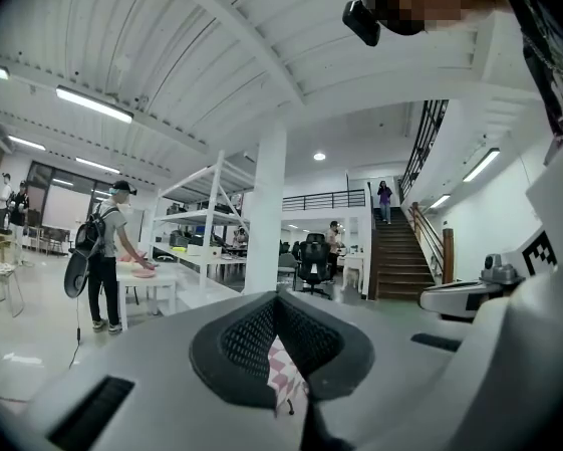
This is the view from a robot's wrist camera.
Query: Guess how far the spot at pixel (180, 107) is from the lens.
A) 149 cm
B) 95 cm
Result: A
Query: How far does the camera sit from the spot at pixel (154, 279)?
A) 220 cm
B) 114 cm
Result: B
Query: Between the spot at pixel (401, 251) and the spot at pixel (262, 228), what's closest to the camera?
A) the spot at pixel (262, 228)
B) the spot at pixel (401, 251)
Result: A
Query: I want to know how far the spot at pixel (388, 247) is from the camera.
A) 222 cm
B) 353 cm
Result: B
